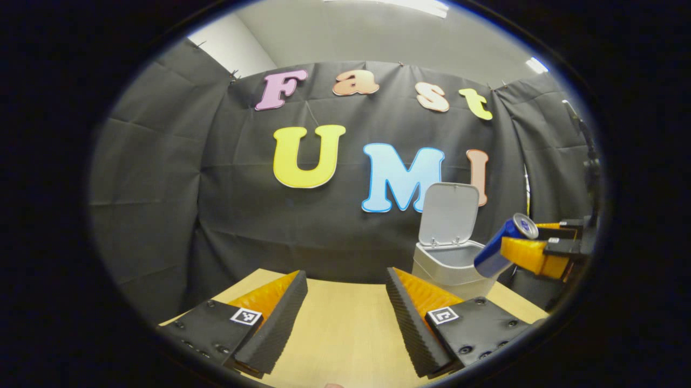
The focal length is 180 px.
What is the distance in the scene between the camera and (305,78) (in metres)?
0.72

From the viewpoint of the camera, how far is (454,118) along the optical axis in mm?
641

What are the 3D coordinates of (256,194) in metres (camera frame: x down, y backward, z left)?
(-0.025, -0.728, 0.408)

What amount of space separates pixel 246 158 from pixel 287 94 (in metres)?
0.45

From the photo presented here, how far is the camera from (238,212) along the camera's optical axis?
0.73 meters

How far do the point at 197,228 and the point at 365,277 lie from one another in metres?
0.99

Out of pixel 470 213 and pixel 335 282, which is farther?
pixel 335 282

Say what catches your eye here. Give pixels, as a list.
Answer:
- open grey plastic bin (452, 264)
- light wooden desk (345, 334)

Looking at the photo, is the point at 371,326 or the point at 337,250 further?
the point at 337,250

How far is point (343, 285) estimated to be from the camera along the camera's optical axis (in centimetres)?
68.2

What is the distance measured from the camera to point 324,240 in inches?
28.24

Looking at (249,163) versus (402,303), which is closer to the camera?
(402,303)

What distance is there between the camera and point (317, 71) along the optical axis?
2.330 feet

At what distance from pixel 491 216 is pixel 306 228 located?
0.92 meters

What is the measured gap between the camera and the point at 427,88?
0.67 m

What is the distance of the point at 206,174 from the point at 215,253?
519mm

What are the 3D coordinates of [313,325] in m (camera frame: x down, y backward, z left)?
(0.445, -0.392, 0.093)

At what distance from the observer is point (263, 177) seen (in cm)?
72.7
